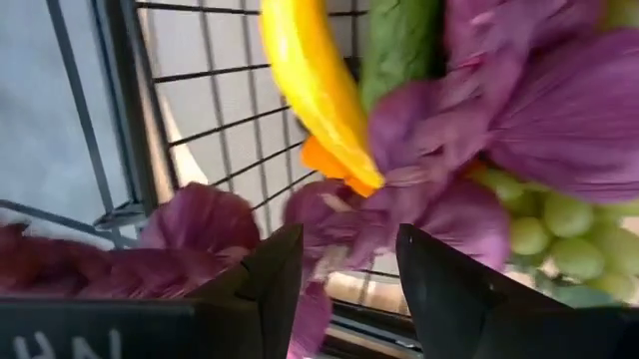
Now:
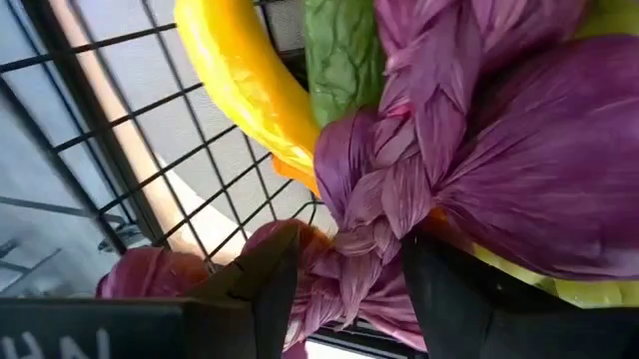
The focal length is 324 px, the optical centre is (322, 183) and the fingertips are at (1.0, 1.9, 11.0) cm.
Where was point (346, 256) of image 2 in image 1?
[400, 187]
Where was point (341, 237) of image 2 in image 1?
[397, 171]
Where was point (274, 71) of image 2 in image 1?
[338, 65]
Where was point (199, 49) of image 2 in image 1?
[278, 41]
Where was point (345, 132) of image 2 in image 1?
[406, 94]
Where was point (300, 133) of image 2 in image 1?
[348, 117]
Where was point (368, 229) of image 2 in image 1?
[428, 160]
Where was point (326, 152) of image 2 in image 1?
[386, 110]
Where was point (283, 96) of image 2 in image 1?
[342, 86]
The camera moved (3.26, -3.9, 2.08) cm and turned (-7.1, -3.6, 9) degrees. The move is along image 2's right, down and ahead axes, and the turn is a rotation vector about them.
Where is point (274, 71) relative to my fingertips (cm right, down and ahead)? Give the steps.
In image 1: (338, 65)
Lens distortion: small
With the camera's turn undone = (338, 65) rotated by (7.1, 3.6, -9) degrees = (337, 14)
Shift in x = 337 - 274 = 63 px
Pixels from centre = 337 - 322 = 15 px
Depth = (focal length · move right - pixels from centre · move ahead) / shift = (324 · 3.26 - 15 · 2.08) / 63 = (1056.24 - 31.2) / 63 = 1025.04 / 63 = 16.3 cm
Right of the camera = (x - centre x) · depth / focal length = (274 - 322) · 16.3 / 324 = -2.4 cm
Down from the camera = (y - centre y) · depth / focal length = (71 - 183) · 16.3 / 324 = -5.6 cm
From the fingertips = (right, down, depth) - fingertips = (-2.4, -5.6, 16.3) - (1.0, 1.9, 11.0) = (-3.4, -7.5, 5.3) cm
Would the fingertips close on that exact spot? no
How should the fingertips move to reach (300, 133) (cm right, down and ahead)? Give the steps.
In image 1: (348, 117)
Lens distortion: small
With the camera's turn undone = (348, 117) rotated by (7.1, 3.6, -9) degrees = (355, 68)
Shift in y = 68 - 133 = -65 px
Pixels from centre = 68 - 183 = -115 px
Depth = (focal length · move down - pixels from centre · move ahead) / shift = (324 · (-3.9) - (-115) · 2.08) / (-65) = (-1263.6 - (-239.2)) / (-65) = -1024.4 / (-65) = 15.8 cm
Right of the camera = (x - centre x) · depth / focal length = (300 - 322) · 15.8 / 324 = -1.1 cm
Down from the camera = (y - centre y) · depth / focal length = (133 - 183) · 15.8 / 324 = -2.4 cm
From the fingertips = (right, down, depth) - fingertips = (-1.1, -2.4, 15.8) - (1.0, 1.9, 11.0) = (-2.1, -4.3, 4.8) cm
Would the fingertips close on that exact spot? no
